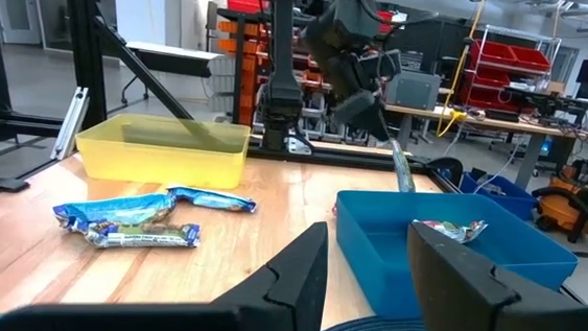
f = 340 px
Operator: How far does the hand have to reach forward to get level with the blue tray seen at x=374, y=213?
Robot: 361 mm
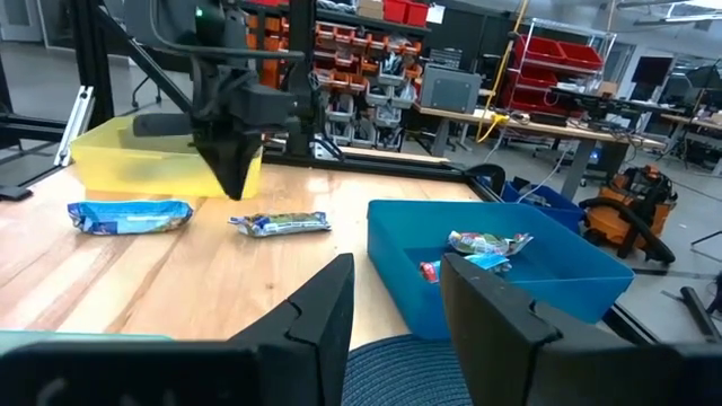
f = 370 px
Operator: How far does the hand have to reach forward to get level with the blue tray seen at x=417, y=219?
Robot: 363 mm
